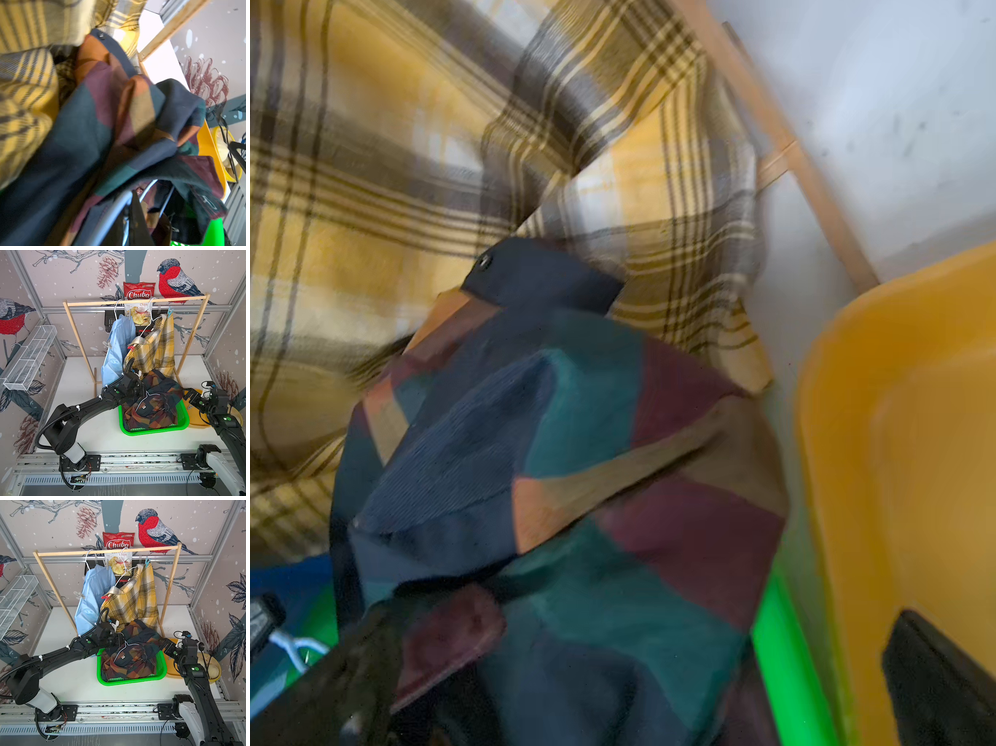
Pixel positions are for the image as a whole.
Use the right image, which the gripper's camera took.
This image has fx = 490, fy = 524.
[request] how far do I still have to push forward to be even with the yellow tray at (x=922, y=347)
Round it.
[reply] About 14cm
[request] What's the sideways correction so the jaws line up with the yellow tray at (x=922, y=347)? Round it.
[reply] Right 13cm
